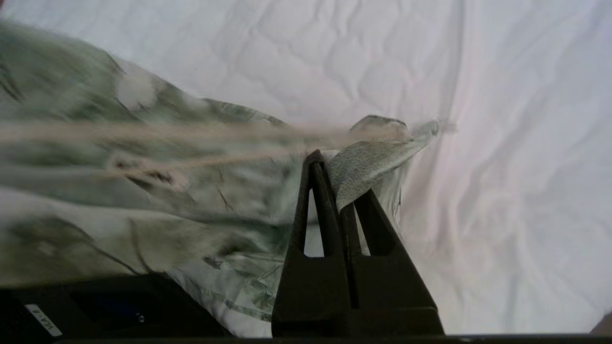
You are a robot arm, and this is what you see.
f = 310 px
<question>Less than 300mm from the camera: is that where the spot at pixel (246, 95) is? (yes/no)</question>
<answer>No</answer>
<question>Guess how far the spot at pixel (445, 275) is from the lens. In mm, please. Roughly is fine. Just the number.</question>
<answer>362</answer>
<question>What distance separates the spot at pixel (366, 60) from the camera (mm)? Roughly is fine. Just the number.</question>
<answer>394</answer>
